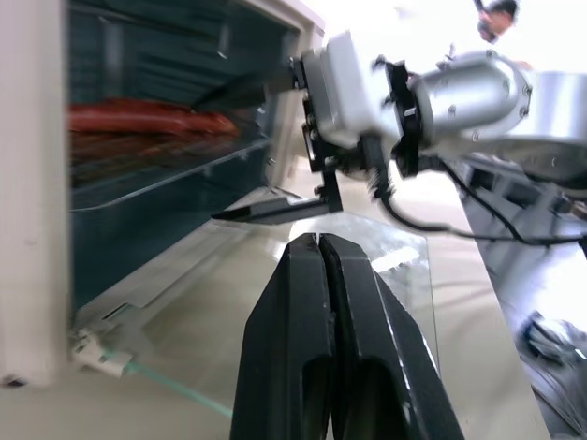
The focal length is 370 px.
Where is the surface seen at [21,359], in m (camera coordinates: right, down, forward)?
(-0.105, 0.054, 0.139)

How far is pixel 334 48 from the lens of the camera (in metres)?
0.198

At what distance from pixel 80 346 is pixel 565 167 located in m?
0.307

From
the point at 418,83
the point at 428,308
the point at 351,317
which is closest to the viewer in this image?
the point at 351,317

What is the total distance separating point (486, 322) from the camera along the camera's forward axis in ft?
1.003

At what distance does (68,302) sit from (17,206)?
4.2 cm

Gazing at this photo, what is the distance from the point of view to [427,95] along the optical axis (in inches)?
8.62

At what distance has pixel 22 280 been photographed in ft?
0.404

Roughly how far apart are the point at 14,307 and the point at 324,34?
12.37 inches

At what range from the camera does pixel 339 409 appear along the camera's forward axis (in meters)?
0.063

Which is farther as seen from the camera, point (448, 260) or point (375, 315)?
point (448, 260)

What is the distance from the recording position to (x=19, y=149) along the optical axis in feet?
0.346

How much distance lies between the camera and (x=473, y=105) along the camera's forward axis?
221 millimetres

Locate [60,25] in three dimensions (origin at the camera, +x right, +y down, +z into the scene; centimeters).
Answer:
(-6.3, -5.2, 9.8)

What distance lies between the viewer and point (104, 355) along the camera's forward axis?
0.529ft

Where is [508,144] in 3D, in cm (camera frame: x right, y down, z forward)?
(13.8, -4.8, 23.6)

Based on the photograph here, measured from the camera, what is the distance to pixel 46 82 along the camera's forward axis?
100mm

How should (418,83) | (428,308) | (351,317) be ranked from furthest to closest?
(428,308), (418,83), (351,317)

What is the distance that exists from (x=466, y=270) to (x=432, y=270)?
44 mm

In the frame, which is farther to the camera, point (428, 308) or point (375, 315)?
point (428, 308)

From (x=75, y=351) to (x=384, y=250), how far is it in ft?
0.922

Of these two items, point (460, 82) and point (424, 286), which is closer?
point (460, 82)

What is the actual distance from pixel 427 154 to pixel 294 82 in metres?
0.099
